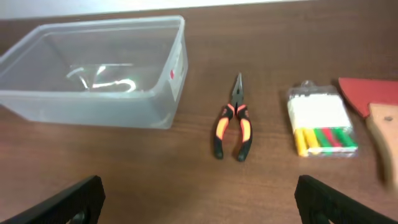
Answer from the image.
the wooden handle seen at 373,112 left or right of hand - right
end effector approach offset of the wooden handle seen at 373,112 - 18.4 centimeters
